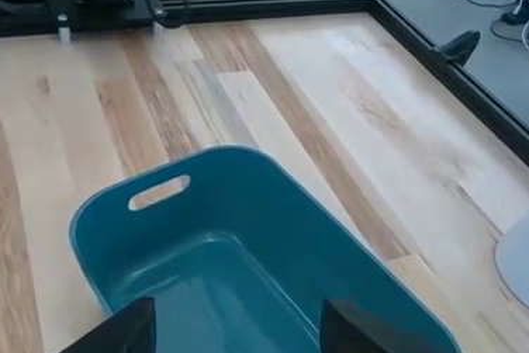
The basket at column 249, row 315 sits 218 mm from the gripper's fingertips.
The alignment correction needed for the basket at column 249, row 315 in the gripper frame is 26 mm right and 107 mm down.
